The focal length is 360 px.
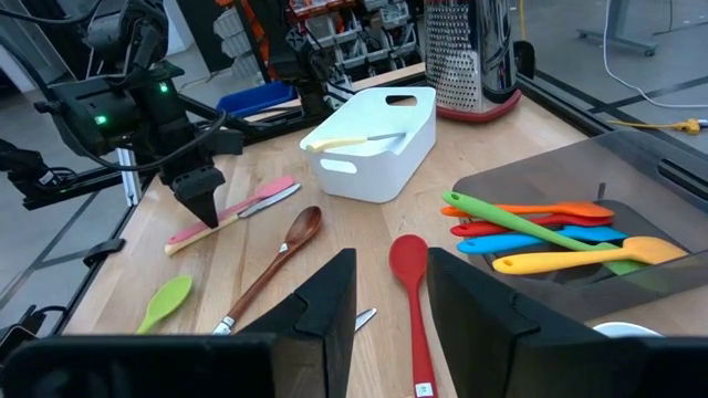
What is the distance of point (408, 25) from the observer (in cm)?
223.0

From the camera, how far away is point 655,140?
331 millimetres

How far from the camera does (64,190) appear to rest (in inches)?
30.03

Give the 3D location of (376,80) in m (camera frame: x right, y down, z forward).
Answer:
(0.050, -0.290, 0.850)

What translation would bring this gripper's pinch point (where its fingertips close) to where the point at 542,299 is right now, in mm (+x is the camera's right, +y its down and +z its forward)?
(128, 54, 155)

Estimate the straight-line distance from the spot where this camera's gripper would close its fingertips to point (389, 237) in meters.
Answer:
0.329

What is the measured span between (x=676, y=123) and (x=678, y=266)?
2.122 meters

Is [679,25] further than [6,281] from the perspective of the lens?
Yes

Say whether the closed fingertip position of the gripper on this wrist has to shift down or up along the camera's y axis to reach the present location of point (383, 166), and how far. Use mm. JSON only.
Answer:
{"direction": "up", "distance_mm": 63}

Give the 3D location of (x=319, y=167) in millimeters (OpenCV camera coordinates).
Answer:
(-50, -48, 496)

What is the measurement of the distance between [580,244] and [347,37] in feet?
7.070

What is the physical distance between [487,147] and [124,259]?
1.871ft

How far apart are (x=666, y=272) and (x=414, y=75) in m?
0.620

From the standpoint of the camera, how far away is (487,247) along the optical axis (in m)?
0.263

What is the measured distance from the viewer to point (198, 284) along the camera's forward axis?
1.483ft

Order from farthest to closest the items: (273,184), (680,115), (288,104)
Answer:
(680,115) > (288,104) > (273,184)

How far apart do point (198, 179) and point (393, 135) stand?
30.7 cm

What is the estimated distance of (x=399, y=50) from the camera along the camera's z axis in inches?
88.98

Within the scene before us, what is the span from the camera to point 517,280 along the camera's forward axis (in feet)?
0.861

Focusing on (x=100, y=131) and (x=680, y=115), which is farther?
(x=680, y=115)

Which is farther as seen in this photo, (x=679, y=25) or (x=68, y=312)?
(x=679, y=25)

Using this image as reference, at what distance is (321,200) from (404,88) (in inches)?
8.93

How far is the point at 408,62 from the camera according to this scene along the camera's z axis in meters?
2.328

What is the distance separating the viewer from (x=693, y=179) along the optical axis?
306 mm

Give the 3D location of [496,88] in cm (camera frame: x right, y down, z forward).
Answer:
(22.4, -18.0, 56.9)

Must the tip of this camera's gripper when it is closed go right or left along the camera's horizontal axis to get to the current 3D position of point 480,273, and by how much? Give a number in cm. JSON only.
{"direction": "right", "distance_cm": 1.9}

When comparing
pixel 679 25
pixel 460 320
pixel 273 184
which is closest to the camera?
pixel 460 320
